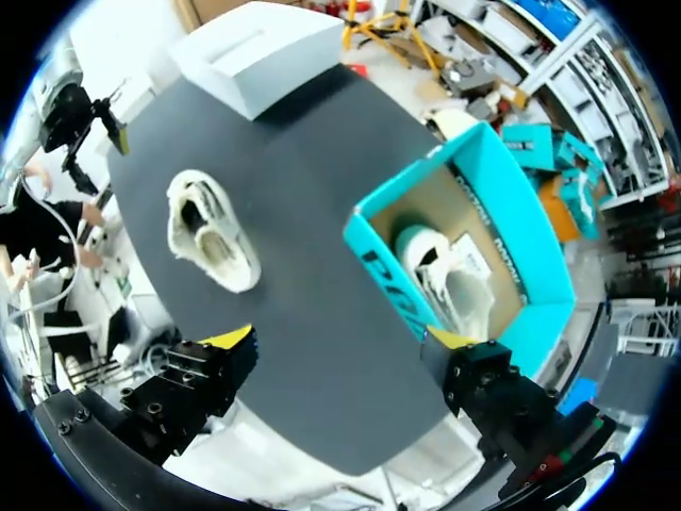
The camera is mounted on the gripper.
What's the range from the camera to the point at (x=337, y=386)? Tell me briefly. The camera sees the point at (x=337, y=386) at a depth of 35.9 cm.
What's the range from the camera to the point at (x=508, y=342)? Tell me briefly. The camera sees the point at (x=508, y=342) at a depth of 35.4 cm.
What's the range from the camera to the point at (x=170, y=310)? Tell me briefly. The camera sees the point at (x=170, y=310) at a depth of 34.9 cm.
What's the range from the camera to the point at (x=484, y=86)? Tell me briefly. The camera sees the point at (x=484, y=86) at a depth of 98.3 cm.
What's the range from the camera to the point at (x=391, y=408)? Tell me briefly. The camera sees the point at (x=391, y=408) at a depth of 36.0 cm.
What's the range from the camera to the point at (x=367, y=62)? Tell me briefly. The camera sees the point at (x=367, y=62) at a depth of 132.6 cm.
